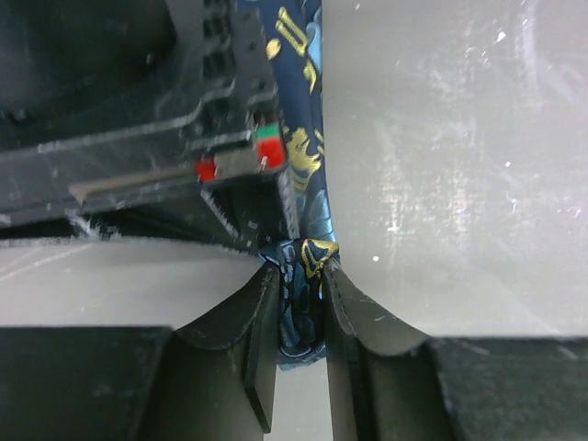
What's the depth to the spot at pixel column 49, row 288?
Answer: About 7.5 inches.
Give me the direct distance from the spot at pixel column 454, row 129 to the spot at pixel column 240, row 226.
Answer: About 4.1 inches.
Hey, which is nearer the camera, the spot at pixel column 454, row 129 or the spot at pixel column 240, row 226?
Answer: The spot at pixel column 240, row 226.
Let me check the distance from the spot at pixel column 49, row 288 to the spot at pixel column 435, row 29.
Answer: About 9.0 inches.
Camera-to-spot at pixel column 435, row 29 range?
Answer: About 6.1 inches.
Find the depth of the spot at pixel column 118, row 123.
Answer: About 2.7 inches.
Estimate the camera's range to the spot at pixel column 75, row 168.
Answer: About 2.8 inches.
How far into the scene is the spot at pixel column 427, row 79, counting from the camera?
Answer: About 6.3 inches.
